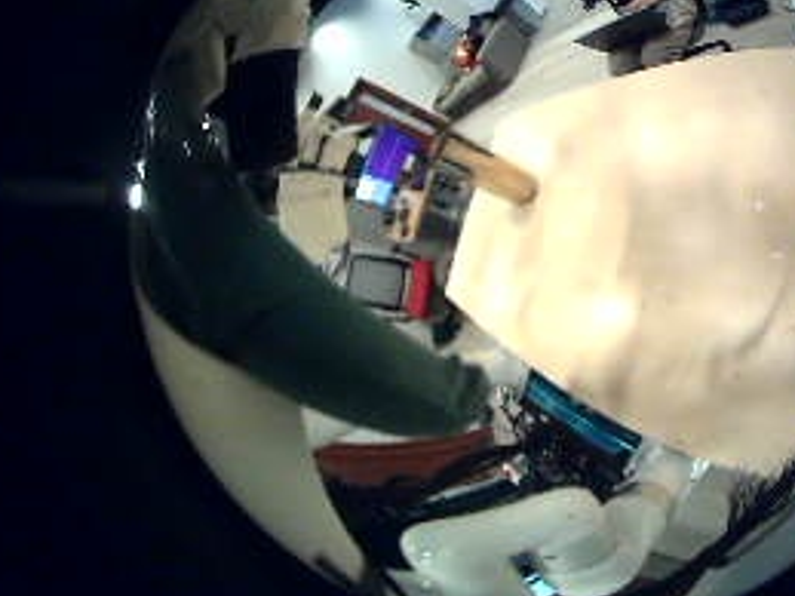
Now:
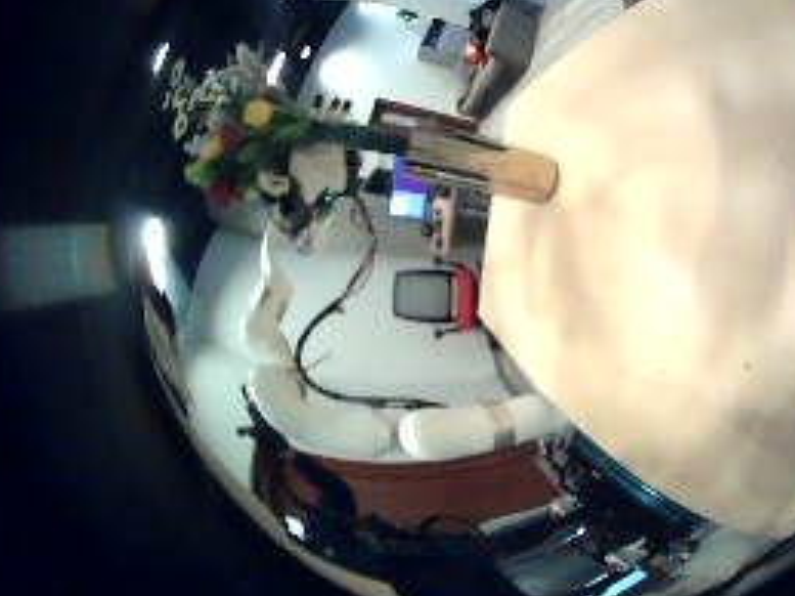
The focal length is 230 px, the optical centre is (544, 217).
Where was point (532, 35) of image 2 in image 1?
[522, 54]
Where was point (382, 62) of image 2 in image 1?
[372, 43]
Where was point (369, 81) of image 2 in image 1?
[356, 59]
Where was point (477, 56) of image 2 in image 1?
[466, 60]
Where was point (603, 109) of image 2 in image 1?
[575, 148]
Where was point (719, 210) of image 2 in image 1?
[632, 219]
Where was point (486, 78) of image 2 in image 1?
[470, 83]
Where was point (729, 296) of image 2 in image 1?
[633, 264]
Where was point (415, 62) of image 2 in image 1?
[404, 51]
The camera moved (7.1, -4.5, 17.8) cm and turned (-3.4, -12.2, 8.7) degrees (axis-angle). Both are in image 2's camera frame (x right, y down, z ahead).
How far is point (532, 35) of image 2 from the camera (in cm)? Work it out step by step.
In image 1: (522, 54)
Lens distortion: too large to triangulate
Estimated depth ≈ 236.4 cm
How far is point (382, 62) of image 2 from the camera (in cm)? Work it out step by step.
In image 1: (372, 43)
Lens distortion: too large to triangulate
Estimated depth ≈ 281.3 cm
